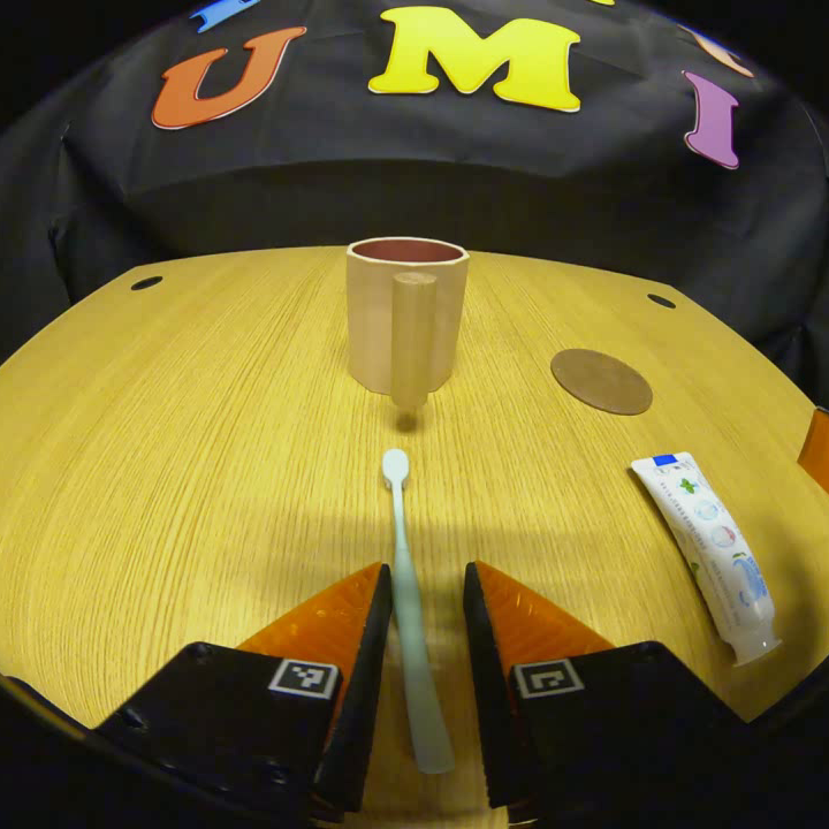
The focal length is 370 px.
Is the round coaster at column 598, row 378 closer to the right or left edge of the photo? Right.
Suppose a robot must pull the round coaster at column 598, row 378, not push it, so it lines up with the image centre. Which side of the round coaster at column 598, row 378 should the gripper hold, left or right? Left.
